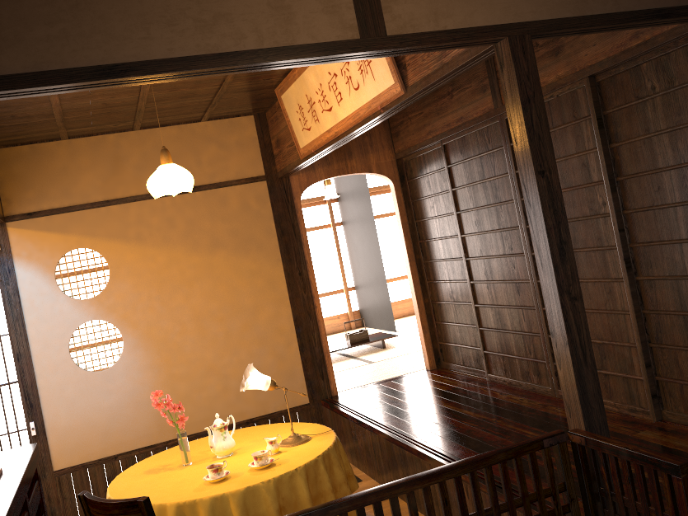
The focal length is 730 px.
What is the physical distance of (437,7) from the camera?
2.70 m

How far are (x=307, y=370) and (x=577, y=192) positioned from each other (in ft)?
9.90

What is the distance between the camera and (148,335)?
6082mm

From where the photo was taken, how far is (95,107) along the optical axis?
16.8ft

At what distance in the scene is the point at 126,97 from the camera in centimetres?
501

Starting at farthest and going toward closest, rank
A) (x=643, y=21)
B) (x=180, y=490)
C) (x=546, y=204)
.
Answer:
(x=180, y=490) → (x=643, y=21) → (x=546, y=204)

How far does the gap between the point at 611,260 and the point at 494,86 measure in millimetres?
1506

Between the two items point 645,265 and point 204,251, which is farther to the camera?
point 204,251

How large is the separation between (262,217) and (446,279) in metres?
1.72

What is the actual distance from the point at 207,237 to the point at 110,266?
82cm

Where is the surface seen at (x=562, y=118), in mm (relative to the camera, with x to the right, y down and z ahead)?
(1337, -855, 4453)

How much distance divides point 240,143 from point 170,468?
3084 mm

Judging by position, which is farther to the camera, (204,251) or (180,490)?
(204,251)

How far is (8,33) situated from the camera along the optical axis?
7.34 ft

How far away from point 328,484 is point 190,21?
251 cm

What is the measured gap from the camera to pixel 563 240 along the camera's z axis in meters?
2.82

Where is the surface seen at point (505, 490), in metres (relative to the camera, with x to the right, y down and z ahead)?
(0.58, 0.84, 2.66)

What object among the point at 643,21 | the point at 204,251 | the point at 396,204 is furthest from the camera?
the point at 396,204

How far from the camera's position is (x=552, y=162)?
2823 mm

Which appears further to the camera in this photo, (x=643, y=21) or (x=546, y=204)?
(x=643, y=21)

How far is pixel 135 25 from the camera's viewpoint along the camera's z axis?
7.72 feet

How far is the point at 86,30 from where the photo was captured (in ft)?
7.57

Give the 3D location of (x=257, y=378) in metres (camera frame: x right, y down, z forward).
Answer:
(-0.64, 0.89, 5.41)
